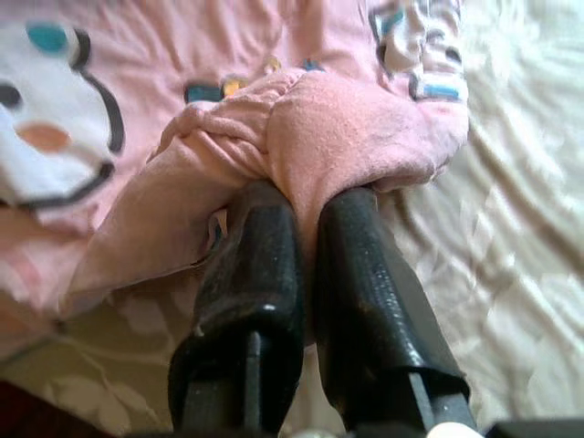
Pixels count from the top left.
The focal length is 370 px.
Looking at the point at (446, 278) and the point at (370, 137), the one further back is the point at (446, 278).
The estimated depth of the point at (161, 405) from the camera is 25.6 cm.
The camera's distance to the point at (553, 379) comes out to 25.5 cm.
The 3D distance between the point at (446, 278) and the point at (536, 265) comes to 7.6 cm.
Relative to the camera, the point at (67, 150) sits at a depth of 25.5 cm.
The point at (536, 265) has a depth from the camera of 29.1 cm.
